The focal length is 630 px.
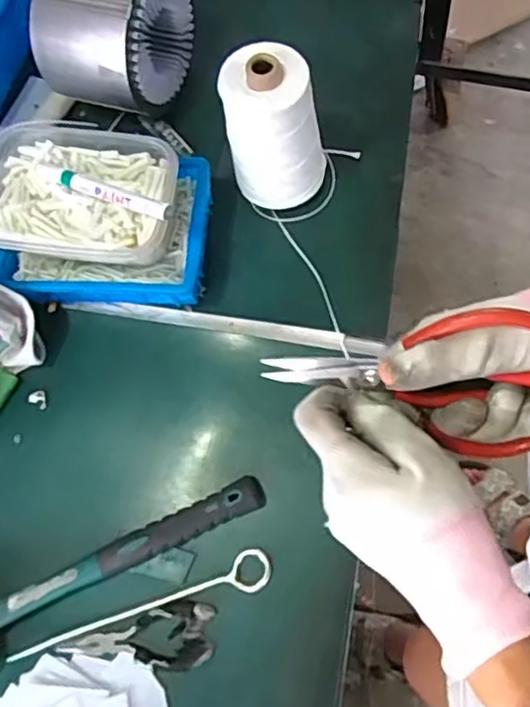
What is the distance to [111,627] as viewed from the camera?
1.915ft

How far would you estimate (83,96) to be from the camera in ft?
2.06

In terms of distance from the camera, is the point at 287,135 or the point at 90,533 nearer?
the point at 287,135

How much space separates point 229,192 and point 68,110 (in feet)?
0.73

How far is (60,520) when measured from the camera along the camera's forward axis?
63.3 centimetres

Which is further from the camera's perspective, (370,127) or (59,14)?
(370,127)

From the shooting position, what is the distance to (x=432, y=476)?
307mm

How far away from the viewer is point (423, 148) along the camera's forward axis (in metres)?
1.40

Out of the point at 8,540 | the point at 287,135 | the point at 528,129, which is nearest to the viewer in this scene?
the point at 287,135

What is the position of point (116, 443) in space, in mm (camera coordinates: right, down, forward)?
(-140, 80, 646)

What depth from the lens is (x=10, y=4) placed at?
26.67 inches

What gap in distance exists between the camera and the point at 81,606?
588 mm

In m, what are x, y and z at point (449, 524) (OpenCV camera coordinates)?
(0.087, 0.078, 0.304)

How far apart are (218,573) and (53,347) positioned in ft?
0.87

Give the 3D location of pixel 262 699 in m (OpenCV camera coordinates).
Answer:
(0.002, 0.271, 0.563)

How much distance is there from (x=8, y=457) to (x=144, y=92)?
37.3 centimetres

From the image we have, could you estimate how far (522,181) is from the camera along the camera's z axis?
1374mm

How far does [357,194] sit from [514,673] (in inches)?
18.26

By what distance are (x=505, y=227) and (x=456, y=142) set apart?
234mm

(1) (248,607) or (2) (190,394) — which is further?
(2) (190,394)

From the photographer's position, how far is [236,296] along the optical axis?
25.10 inches

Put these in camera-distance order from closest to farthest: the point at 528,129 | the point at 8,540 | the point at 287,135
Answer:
1. the point at 287,135
2. the point at 8,540
3. the point at 528,129

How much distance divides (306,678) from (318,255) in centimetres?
36.9
